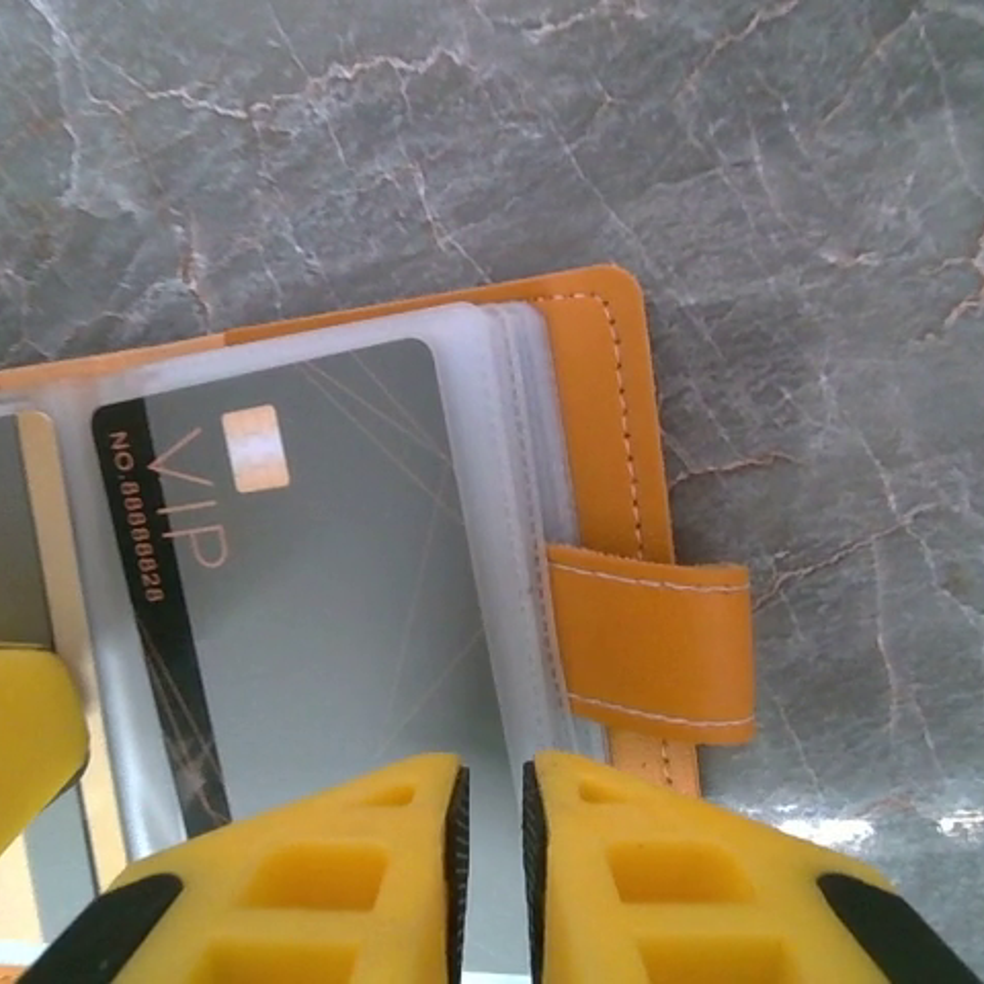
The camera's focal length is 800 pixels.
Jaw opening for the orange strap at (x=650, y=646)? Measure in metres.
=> 0.024 m
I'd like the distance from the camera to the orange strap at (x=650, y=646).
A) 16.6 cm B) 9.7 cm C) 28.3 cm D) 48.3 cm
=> B
